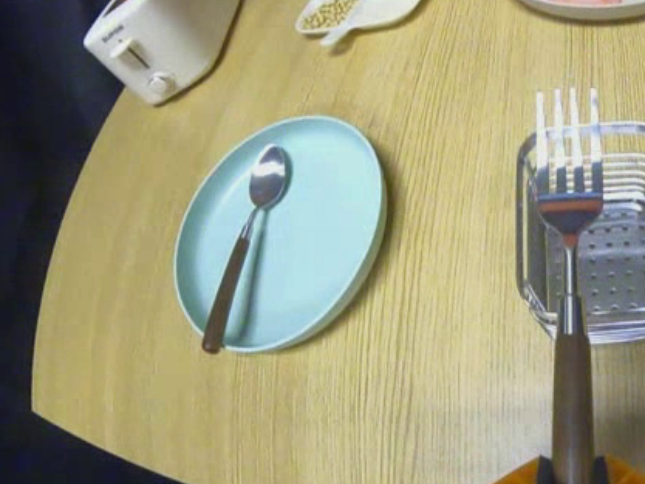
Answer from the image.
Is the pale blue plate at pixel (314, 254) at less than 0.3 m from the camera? no
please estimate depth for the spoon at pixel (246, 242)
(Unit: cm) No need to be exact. around 41 cm
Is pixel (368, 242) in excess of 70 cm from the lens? no
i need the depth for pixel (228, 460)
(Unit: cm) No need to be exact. around 38 cm
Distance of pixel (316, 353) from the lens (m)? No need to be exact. around 0.37 m
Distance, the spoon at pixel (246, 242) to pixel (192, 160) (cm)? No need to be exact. around 20 cm
